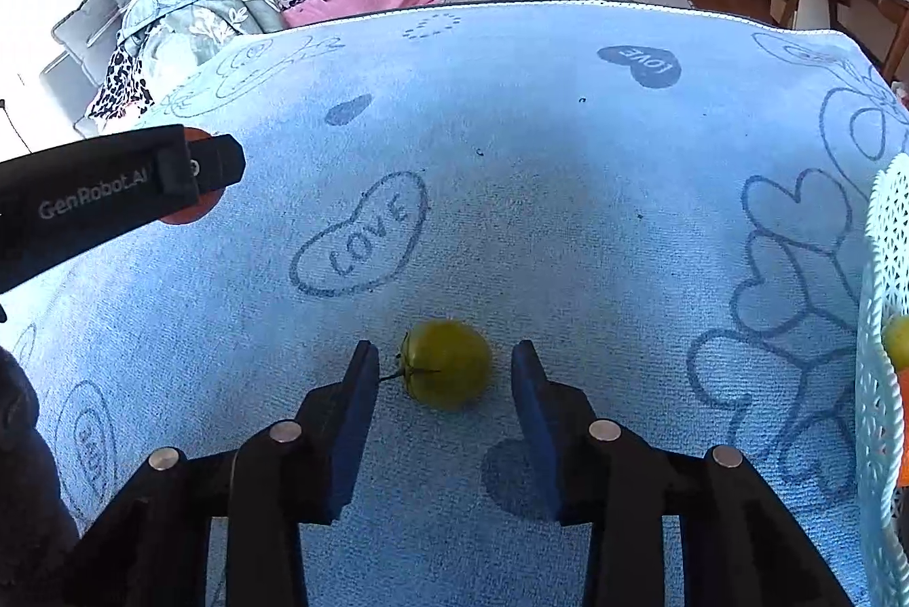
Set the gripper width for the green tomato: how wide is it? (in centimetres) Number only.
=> 3.0
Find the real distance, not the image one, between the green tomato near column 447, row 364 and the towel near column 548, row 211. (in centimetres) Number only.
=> 9.3
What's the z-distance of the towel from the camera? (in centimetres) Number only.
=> 18.5
